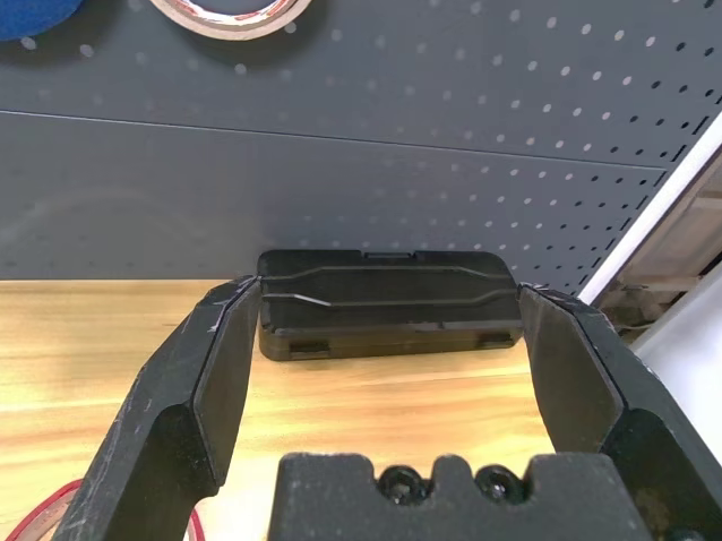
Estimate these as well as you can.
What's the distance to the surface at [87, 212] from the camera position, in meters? 0.280 meters
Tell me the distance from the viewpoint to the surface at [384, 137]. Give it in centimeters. 28.8 centimeters
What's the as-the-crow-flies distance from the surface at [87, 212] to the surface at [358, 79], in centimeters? 18.6 centimeters
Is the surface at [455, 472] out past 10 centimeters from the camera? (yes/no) no
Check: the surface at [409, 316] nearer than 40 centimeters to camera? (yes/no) yes
